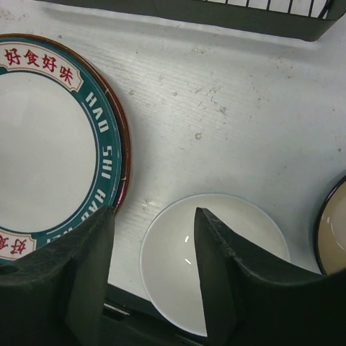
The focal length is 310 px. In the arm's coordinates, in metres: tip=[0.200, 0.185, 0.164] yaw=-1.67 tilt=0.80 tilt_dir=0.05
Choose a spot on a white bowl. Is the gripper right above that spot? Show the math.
White bowl: pixel (169, 252)
Spot straight below the gripper: (181, 177)
Error right in the picture ~ -0.008 m
Error up in the picture ~ -0.065 m
Picture right, in the arm's axes = (cos(yaw), sin(yaw)) = (cos(-1.67), sin(-1.67)) = (-0.099, -0.995)
Picture up, in the arm's axes = (-sin(yaw), cos(yaw)) = (0.995, -0.099)
Move = error right * picture right + error up * picture up = -0.008 * (-0.099, -0.995) + (-0.065) * (0.995, -0.099) = (-0.064, 0.014) m
Target = tip + move = (0.200, 0.185) + (-0.064, 0.014) = (0.136, 0.199) m
Distance to move = sqrt((-0.064)**2 + 0.014**2) = 0.066 m
Lined up (within 0.02 m)? 0.066 >= 0.02, so no
